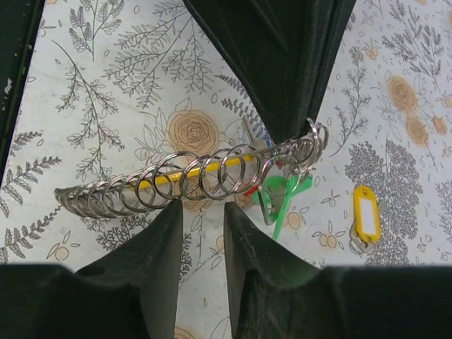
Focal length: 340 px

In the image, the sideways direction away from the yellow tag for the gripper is left.
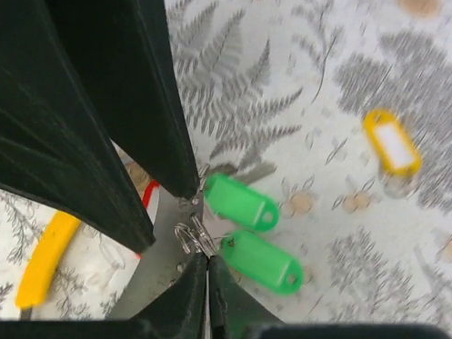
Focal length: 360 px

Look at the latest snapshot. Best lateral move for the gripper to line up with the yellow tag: right.
